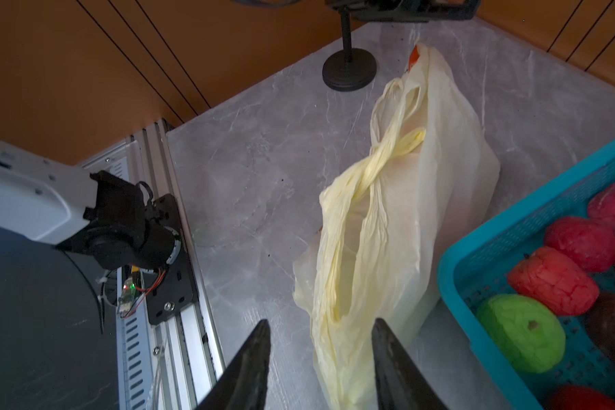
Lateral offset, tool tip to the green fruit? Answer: right by 18.6 centimeters
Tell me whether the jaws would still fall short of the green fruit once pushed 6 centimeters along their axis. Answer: yes
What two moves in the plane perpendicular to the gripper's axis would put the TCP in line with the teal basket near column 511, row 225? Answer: right by 17.4 centimeters, down by 2.6 centimeters
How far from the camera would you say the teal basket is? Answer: 21.3 centimeters
